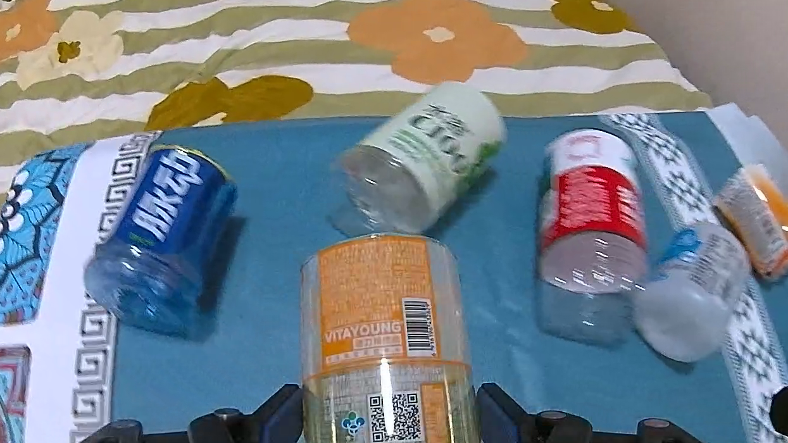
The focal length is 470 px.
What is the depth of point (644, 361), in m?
0.26
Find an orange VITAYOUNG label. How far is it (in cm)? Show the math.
Pixel: (377, 304)
Edges: (320, 308), (433, 294)
Size in the image = √((433 - 320)² + (308 - 294)²) = 114 px
Physical size ≈ 3.4 cm
Distance = focal length · physical size / size in the image = 470 · 3.4 / 114 = 14.0 cm
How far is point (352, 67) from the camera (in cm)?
64.3
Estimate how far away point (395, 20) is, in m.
0.71
